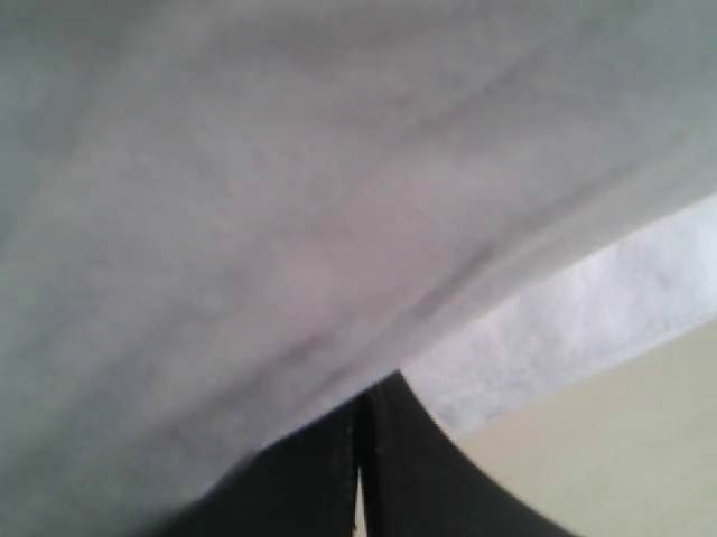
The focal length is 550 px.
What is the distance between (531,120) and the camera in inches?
5.10

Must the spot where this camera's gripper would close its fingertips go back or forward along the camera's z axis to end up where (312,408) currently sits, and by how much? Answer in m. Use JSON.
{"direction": "back", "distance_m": 0.030}

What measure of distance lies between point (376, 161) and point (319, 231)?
0.064 feet

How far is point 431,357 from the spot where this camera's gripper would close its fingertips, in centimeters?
2.0

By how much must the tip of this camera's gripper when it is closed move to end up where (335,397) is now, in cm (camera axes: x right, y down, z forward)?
(-0.5, -0.6, -2.6)

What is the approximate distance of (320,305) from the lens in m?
0.117

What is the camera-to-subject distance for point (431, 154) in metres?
0.123

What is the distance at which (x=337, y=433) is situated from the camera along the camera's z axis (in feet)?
0.272

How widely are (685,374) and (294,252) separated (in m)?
0.114

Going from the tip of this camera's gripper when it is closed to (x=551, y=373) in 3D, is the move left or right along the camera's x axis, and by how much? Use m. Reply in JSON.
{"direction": "right", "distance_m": 0.047}

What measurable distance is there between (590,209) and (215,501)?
108mm

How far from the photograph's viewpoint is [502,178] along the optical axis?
128mm

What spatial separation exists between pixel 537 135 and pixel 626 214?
0.102 ft

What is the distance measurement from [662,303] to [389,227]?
0.078m

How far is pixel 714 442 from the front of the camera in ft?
0.533

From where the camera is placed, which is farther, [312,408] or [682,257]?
[682,257]

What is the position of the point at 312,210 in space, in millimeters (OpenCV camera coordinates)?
(-9, -7, 115)

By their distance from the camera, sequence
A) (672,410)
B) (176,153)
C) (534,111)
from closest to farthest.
1. (176,153)
2. (534,111)
3. (672,410)

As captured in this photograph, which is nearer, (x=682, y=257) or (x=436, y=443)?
(x=436, y=443)

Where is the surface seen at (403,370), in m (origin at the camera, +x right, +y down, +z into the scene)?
(0.011, 0.030, 0.129)

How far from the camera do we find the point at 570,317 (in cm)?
13.9

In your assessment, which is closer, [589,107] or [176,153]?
[176,153]

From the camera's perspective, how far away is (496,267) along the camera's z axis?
0.129 m

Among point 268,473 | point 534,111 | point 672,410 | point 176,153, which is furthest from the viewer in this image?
point 672,410

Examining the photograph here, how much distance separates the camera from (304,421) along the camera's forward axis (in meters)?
0.086

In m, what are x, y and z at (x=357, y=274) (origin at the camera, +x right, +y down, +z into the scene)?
(0.000, 0.007, 0.120)

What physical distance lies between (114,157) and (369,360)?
6.1cm
